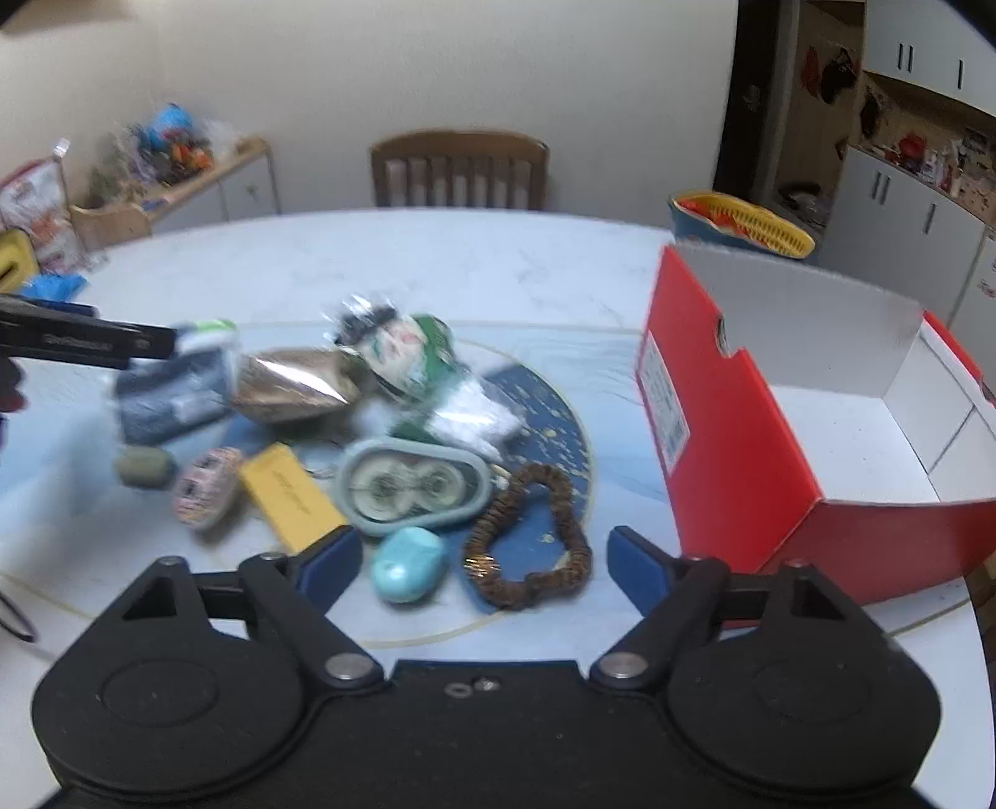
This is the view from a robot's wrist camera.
Horizontal direction for moving the grey oval case at (411,489) to the open red box at (810,399)? (left/right)
right
hey, in this photo is the turquoise egg on the left or right side of the open red box at (810,399)?
left
If someone dragged the open red box at (810,399) to the yellow box at (290,492), would that drag bring the object closer to the camera or farther from it?
closer
In the photo, does the yellow box at (290,492) lie right or left of the open red box at (810,399)?
left
Quick one: the turquoise egg narrower than 0.01 metres?
no
Hey, in this wrist-cam shot, is the open red box at (810,399) down or up from the turquoise egg?
up
i need to know: does the turquoise egg go farther from the camera or closer to the camera when it's moved to the open red box at (810,399)?
farther
